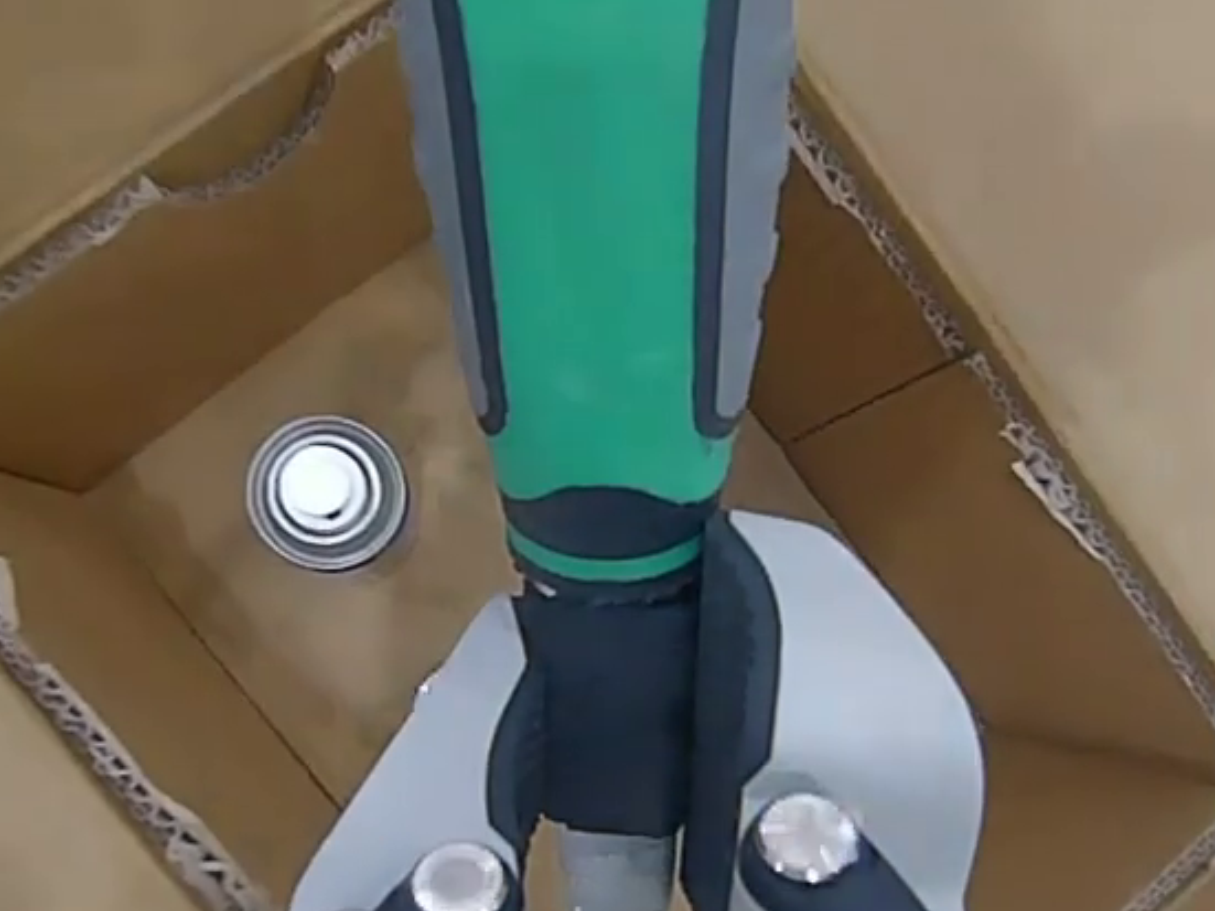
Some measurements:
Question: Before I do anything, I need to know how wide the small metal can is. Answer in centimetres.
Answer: 4.4 centimetres

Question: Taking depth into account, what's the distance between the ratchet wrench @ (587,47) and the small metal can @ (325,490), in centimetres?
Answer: 23.8 centimetres

